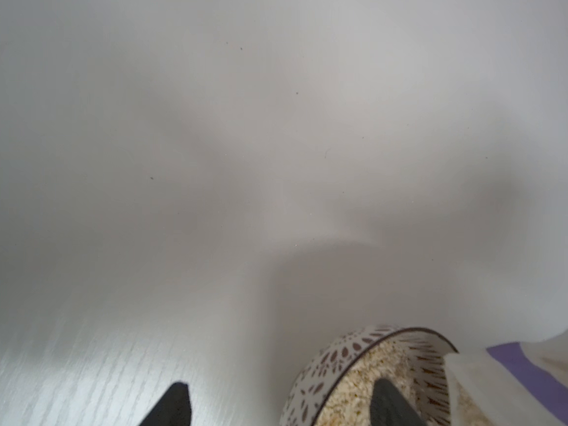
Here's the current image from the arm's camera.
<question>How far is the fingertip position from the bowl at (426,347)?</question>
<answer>The gap from the gripper tips to the bowl is around 0.100 m.</answer>
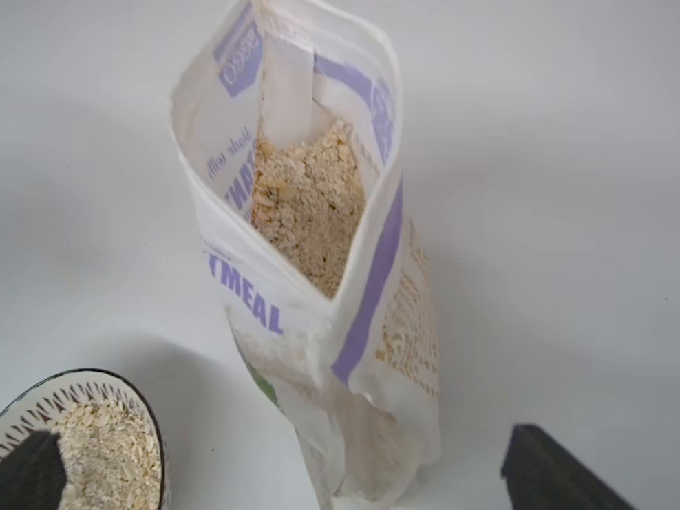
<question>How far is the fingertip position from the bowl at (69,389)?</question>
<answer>The gap from the gripper tips to the bowl is around 0.218 m.</answer>
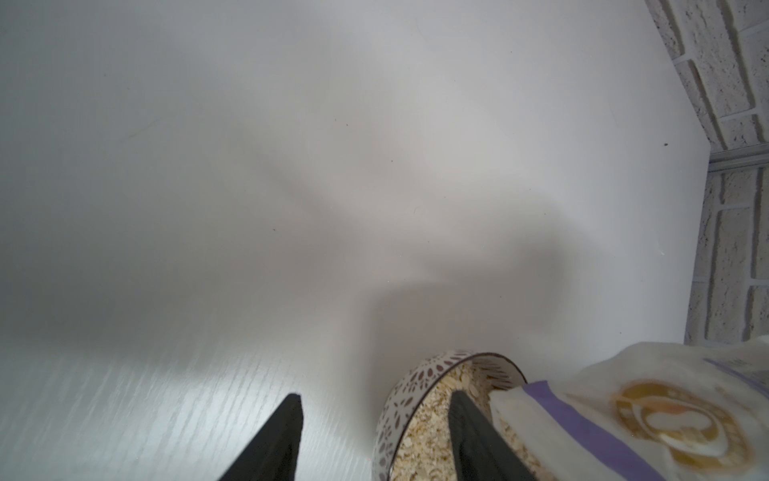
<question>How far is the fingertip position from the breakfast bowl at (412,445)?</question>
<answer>The gap from the gripper tips to the breakfast bowl is around 0.083 m.</answer>
